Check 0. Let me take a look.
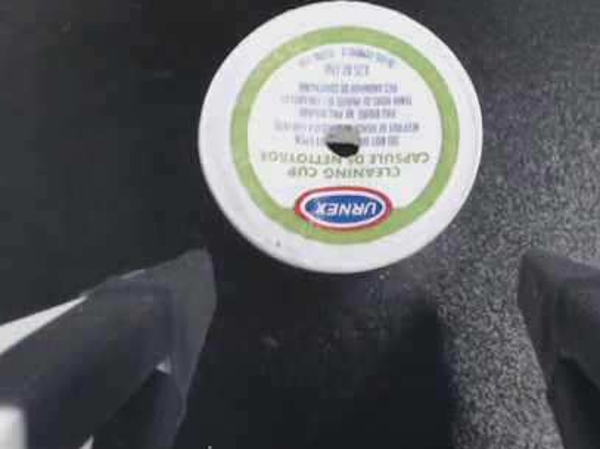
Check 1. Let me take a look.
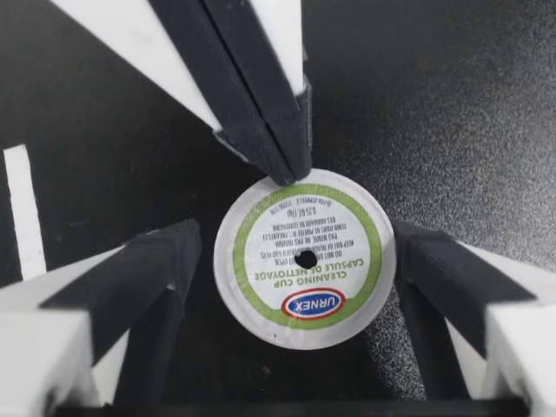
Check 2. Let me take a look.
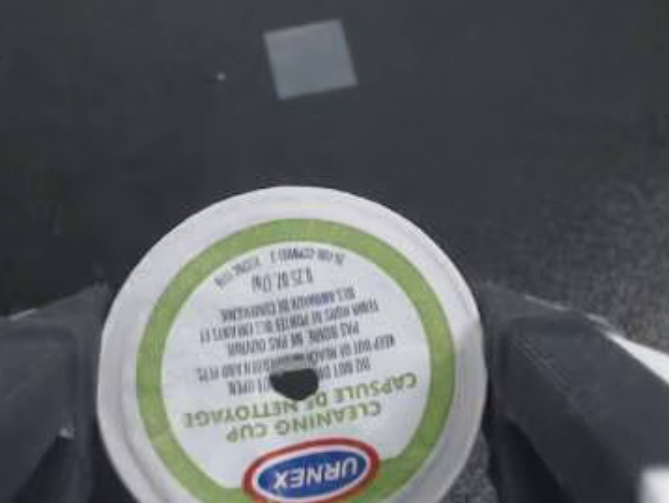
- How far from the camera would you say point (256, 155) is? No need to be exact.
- The depth is 26 cm.
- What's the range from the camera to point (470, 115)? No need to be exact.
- Looks like 27 cm.
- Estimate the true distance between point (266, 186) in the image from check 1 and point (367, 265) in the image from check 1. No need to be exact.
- They're about 3 cm apart.
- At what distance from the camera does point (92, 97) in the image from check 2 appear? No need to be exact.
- Approximately 27 cm.
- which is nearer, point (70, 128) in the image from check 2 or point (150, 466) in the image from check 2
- That's point (150, 466) in the image from check 2.
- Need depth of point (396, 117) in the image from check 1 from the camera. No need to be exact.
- Maybe 20 cm.
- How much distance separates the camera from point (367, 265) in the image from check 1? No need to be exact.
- Its depth is about 14 cm.
